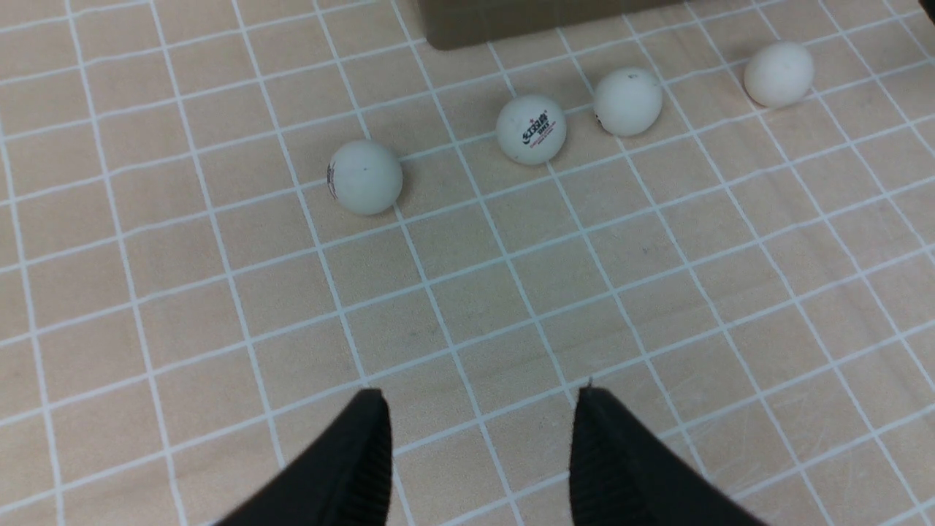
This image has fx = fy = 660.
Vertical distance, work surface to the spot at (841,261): 0.000 m
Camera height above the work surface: 0.332 m
